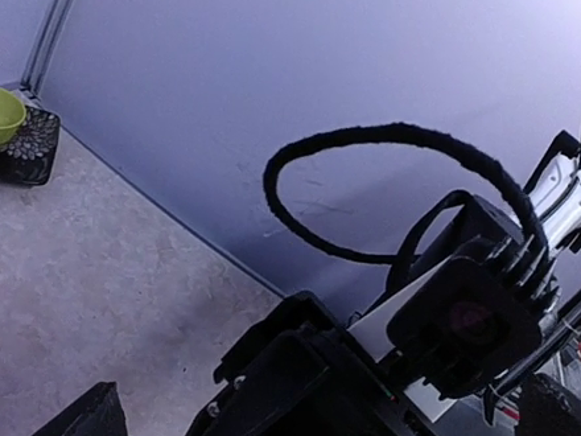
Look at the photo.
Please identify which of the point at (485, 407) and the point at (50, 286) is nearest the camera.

The point at (50, 286), I think.

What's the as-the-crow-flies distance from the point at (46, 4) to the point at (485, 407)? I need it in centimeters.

They're about 104.5 centimeters apart.

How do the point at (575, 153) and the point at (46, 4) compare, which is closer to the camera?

Looks like the point at (575, 153).

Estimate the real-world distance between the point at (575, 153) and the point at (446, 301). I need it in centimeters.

They're about 34.7 centimeters apart.

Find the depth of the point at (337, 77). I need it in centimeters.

I'd estimate 64.1 centimeters.

